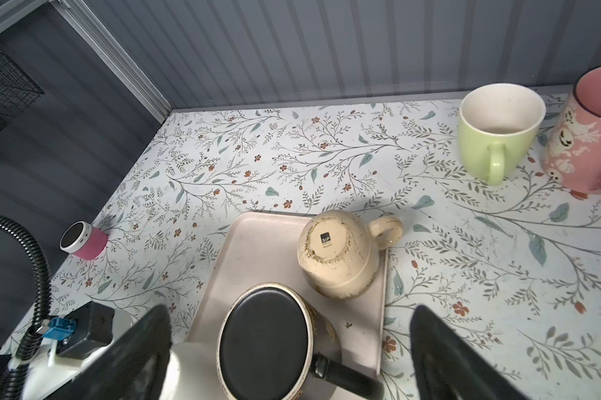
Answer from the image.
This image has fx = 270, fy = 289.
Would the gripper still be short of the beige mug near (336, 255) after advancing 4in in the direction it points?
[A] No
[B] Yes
B
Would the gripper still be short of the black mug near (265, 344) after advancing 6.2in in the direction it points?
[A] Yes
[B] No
B
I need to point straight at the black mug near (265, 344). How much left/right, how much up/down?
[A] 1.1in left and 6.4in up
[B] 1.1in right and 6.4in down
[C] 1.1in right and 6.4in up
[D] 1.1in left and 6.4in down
D
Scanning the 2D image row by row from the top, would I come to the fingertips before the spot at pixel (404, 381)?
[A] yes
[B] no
A
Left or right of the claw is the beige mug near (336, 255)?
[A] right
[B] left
A
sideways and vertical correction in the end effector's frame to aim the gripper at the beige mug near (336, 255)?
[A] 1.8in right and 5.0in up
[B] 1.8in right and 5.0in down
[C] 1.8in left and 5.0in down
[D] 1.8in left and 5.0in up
B
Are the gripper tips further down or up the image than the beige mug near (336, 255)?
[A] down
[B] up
A
